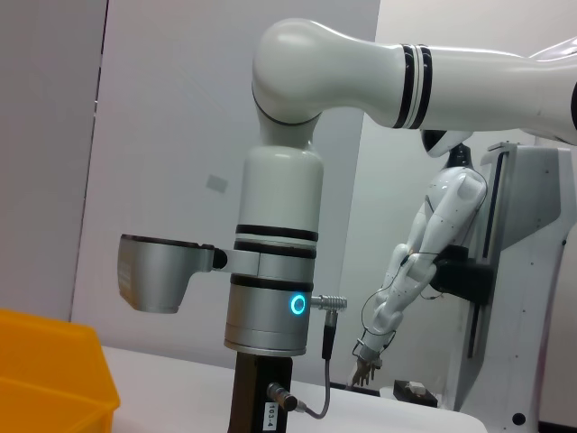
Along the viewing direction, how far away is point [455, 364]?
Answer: ~222 centimetres
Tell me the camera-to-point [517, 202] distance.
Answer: ~199 centimetres
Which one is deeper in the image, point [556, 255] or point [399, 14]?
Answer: point [399, 14]
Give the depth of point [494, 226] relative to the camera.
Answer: ~202 centimetres
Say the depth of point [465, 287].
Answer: ~204 centimetres
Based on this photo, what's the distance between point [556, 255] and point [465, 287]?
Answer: ~33 centimetres
